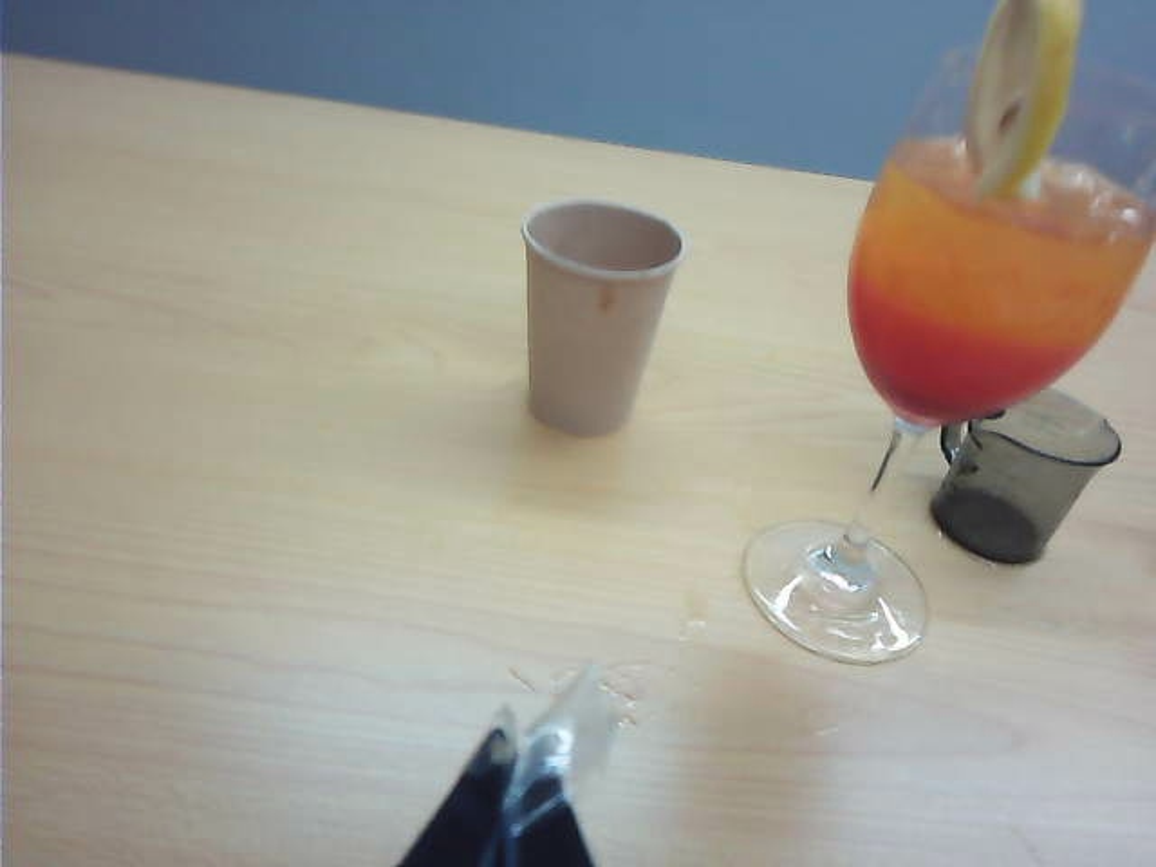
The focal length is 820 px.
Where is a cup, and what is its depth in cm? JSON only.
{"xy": [636, 248], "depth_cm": 38.7}
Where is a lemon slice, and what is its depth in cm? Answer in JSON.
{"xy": [1017, 100], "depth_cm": 19.3}
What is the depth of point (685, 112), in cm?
71.6
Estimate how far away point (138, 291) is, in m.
0.442
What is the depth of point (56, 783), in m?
0.231
